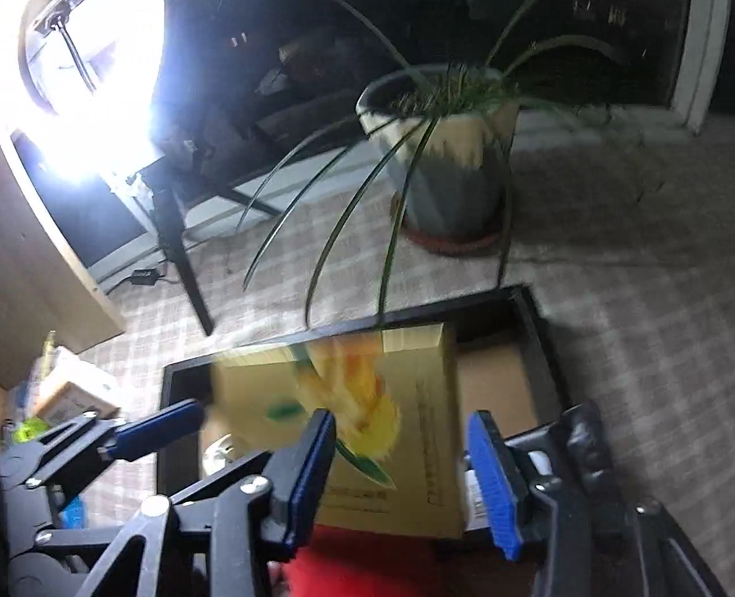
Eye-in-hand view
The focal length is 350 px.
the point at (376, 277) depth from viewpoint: 33 cm
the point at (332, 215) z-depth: 40 cm
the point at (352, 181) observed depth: 42 cm
